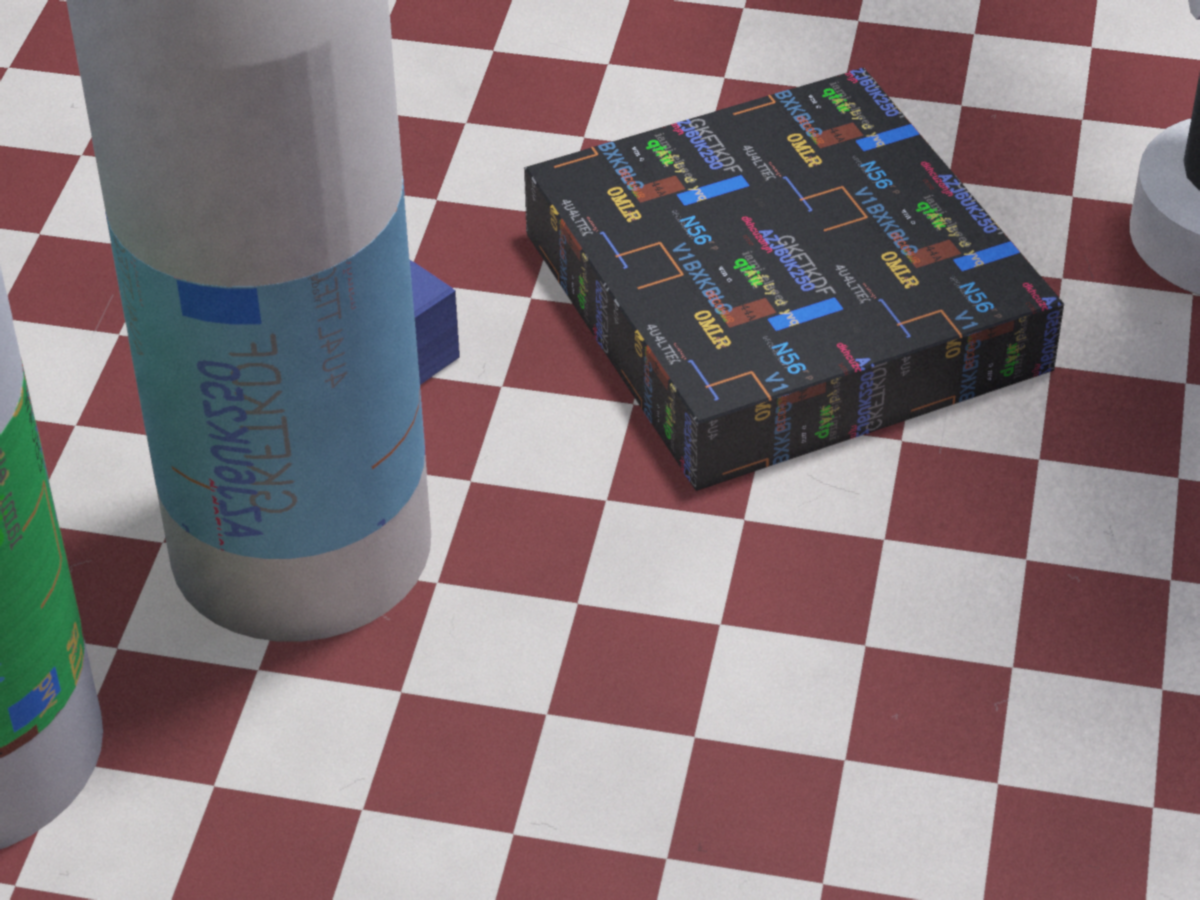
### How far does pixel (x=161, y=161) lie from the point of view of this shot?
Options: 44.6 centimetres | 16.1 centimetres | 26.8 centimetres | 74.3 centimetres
74.3 centimetres

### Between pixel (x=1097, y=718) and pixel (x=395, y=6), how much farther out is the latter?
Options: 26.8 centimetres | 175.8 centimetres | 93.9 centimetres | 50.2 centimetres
26.8 centimetres

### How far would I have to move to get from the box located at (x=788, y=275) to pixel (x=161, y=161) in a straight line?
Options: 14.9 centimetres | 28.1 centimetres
28.1 centimetres

